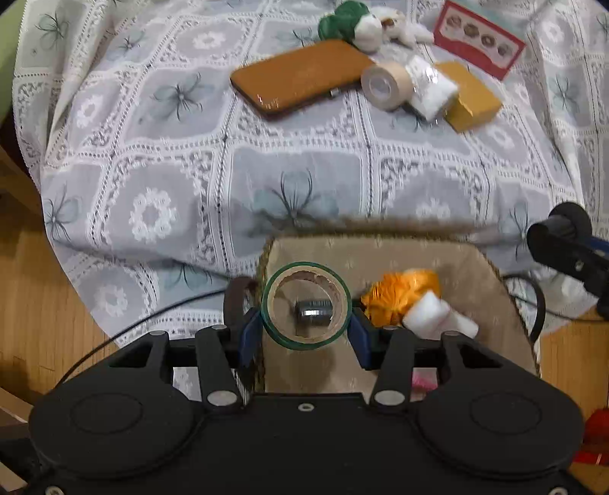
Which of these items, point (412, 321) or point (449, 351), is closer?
point (449, 351)

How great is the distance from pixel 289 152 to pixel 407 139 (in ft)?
0.364

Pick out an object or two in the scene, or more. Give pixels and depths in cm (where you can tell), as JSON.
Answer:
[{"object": "green tape roll", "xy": [306, 307]}, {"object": "beige fabric-lined basket", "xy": [468, 267], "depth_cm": 27.2}]

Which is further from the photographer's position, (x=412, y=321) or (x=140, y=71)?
(x=140, y=71)

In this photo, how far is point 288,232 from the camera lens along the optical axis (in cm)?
24.4

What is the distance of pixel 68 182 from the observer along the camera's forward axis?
205 mm

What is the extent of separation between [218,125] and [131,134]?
9.2 cm

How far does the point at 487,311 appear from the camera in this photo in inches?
9.58

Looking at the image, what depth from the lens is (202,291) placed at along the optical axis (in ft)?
0.850

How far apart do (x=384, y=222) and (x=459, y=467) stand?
0.216 meters

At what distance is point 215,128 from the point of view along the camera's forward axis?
22.5 centimetres

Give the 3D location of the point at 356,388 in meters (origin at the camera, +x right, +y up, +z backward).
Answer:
(0.040, -0.111, -0.204)

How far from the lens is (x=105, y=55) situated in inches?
9.88

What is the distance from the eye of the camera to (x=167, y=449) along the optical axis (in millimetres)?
39

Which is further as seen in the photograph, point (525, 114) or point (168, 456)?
point (525, 114)

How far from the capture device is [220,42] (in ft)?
0.922

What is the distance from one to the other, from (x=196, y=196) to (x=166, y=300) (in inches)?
4.75

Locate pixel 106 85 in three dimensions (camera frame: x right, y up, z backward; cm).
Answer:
(-23.8, 19.4, -23.1)
